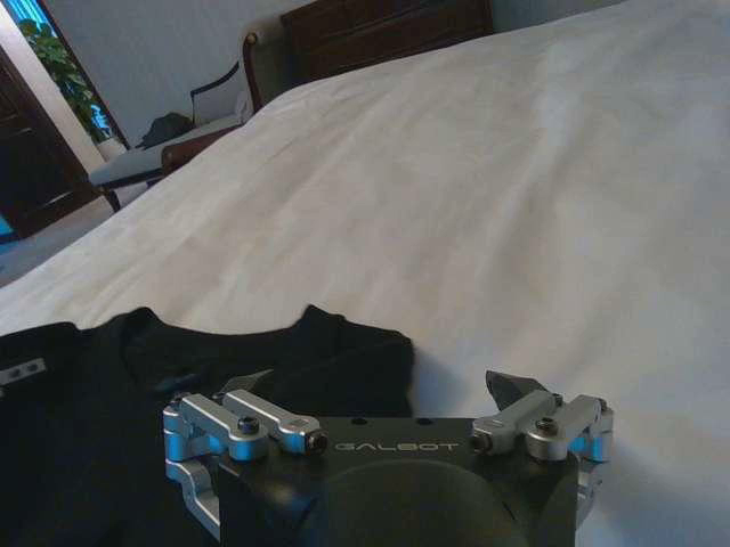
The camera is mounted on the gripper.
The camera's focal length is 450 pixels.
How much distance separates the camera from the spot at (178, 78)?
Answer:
3.56 metres
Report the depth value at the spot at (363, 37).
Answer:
2.55 metres
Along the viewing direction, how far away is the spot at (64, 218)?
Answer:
4.32 metres
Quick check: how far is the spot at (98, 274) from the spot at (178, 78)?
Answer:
3.61 metres
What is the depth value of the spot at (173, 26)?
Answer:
3.33 metres
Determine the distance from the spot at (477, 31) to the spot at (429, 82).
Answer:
1.93 metres
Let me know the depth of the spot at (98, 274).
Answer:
0.52 metres
